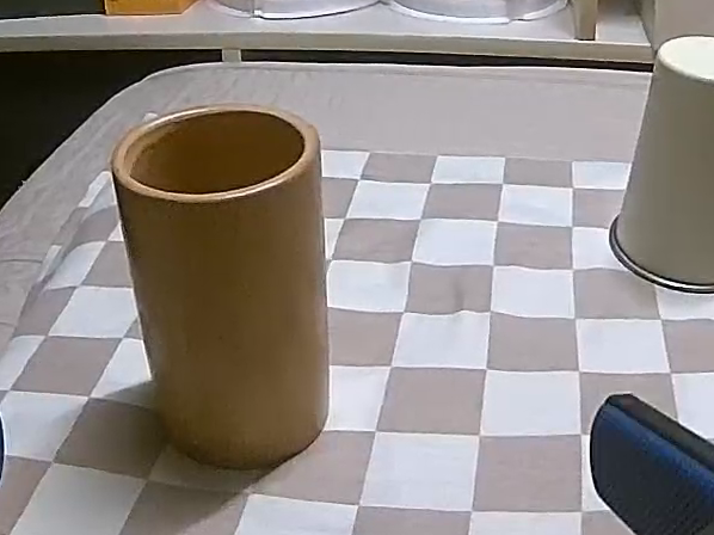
Question: how long is the tan cup at 222,208 actually, not in the image
Measure in mm. Digits only.
Answer: 136

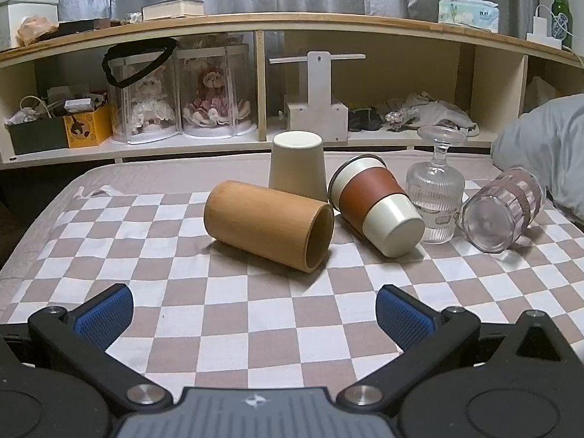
Question: how long is the wooden cup at 281,227 actually, not in the image
Measure in mm. Digits only.
Answer: 138

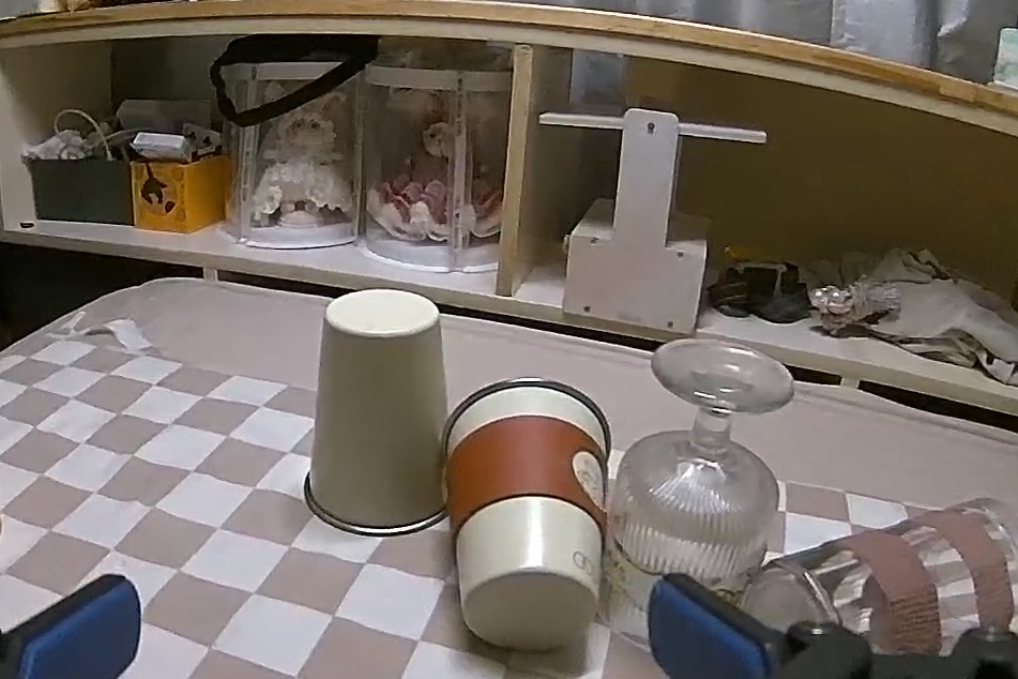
Question: how long is the beige paper cup at 374,479 actually, not in the image
Measure in mm. Digits only.
Answer: 126

